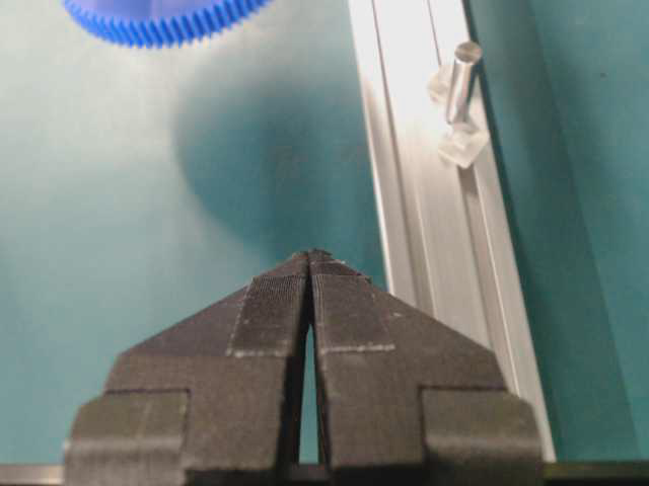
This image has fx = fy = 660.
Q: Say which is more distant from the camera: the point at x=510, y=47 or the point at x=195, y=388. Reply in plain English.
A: Of the two, the point at x=510, y=47 and the point at x=195, y=388, the farther is the point at x=510, y=47.
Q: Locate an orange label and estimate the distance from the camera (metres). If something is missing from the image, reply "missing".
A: missing
